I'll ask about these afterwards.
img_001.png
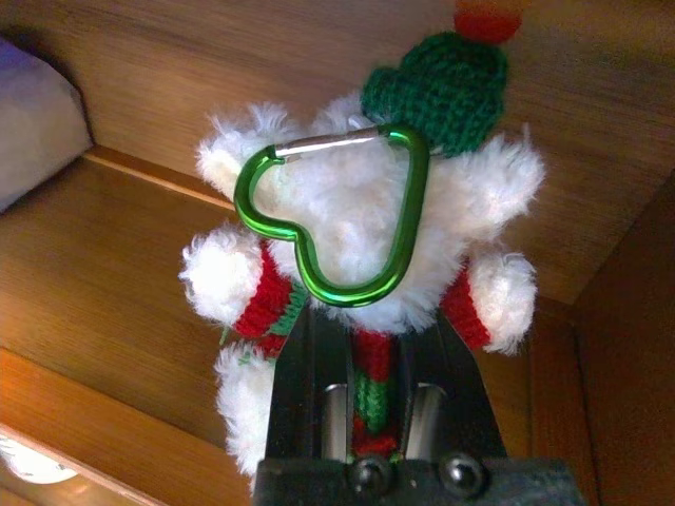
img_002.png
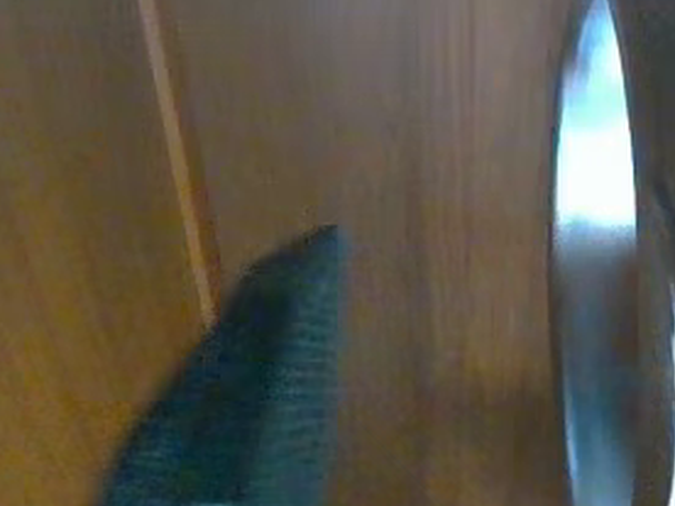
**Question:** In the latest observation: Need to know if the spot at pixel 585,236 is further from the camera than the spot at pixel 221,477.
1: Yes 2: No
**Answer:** 1: Yes

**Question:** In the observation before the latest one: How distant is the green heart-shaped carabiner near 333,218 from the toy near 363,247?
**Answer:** 0.8 cm

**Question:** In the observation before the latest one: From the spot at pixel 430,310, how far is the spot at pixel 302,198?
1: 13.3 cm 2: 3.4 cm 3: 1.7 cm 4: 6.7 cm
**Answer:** 2: 3.4 cm

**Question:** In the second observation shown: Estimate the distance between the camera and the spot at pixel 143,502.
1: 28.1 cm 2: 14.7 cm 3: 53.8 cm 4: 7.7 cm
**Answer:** 4: 7.7 cm

